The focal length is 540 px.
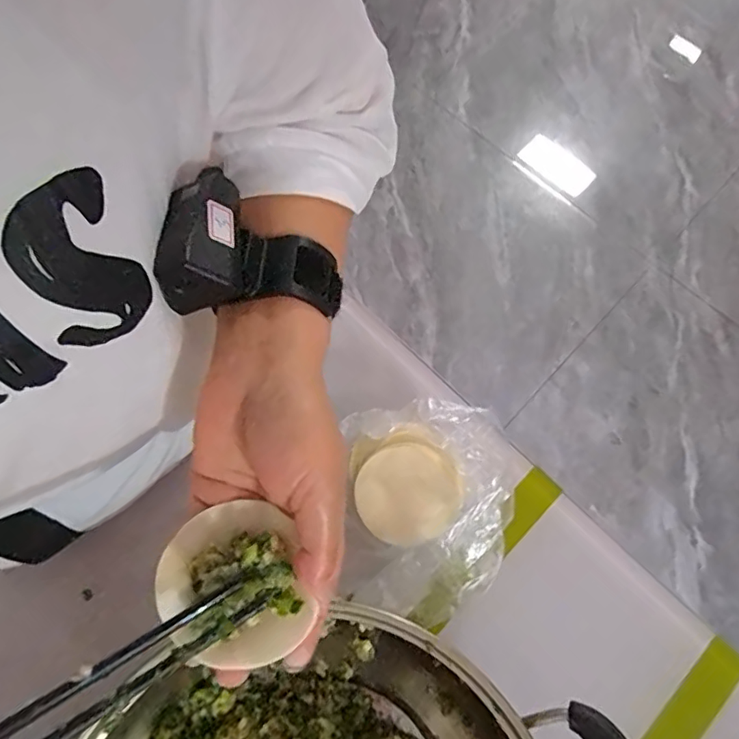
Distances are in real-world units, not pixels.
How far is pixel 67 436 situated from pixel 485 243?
1208mm

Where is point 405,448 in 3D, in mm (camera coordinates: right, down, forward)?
(28, 60, 417)

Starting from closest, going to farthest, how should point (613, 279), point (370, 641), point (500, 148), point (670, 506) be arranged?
point (370, 641)
point (670, 506)
point (613, 279)
point (500, 148)

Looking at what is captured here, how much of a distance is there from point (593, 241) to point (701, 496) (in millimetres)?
639

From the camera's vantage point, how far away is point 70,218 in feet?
0.615

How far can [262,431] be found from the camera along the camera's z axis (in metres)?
0.245

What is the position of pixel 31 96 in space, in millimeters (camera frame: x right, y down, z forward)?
(-100, -81, 162)

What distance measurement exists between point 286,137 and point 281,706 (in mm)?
374

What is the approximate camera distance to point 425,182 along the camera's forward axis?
4.617 feet

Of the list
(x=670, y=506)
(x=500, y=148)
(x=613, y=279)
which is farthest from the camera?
(x=500, y=148)

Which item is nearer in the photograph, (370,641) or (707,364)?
(370,641)

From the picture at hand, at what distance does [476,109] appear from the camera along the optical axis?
1.472m

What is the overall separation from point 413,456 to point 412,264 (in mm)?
976

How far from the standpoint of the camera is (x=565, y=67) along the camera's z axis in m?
1.554

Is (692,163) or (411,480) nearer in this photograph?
(411,480)

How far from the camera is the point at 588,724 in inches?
12.16

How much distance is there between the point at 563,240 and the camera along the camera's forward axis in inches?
52.46

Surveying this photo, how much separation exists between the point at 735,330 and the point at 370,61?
1280mm

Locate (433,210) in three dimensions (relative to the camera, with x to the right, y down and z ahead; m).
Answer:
(0.166, -0.410, 1.376)

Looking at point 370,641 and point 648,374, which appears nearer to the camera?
point 370,641

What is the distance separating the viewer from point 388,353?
490mm

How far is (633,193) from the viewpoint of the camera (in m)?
1.354

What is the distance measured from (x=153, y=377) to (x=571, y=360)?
1.117 m
